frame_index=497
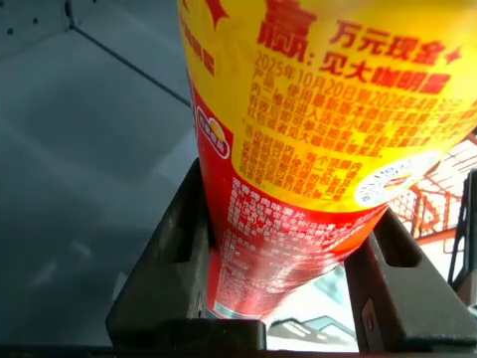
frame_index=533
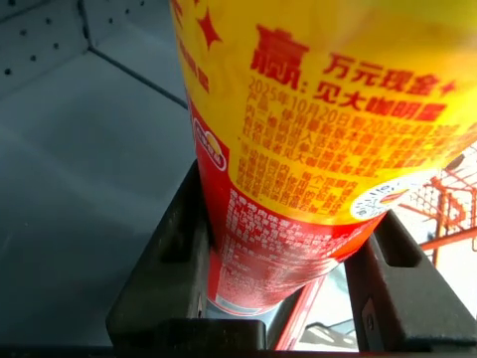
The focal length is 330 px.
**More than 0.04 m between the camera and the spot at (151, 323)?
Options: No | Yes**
Yes

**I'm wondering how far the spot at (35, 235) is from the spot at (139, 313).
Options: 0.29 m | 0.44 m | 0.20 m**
0.20 m

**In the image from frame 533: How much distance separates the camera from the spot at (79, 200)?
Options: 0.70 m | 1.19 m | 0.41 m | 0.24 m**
0.24 m

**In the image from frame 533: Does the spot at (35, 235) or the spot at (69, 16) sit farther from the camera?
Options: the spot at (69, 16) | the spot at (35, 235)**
the spot at (69, 16)

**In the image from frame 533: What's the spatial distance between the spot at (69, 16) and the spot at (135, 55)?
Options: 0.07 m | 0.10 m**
0.07 m

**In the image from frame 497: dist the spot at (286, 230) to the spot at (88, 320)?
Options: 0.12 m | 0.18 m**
0.18 m

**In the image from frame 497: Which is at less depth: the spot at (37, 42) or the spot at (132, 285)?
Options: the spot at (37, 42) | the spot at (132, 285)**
the spot at (132, 285)

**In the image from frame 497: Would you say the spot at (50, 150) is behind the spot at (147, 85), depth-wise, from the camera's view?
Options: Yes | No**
No

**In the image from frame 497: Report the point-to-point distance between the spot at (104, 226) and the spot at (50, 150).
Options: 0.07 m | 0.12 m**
0.07 m

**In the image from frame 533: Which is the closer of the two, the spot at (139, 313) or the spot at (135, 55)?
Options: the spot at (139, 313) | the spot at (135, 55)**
the spot at (139, 313)

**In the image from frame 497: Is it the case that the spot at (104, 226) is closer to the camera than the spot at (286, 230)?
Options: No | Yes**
No

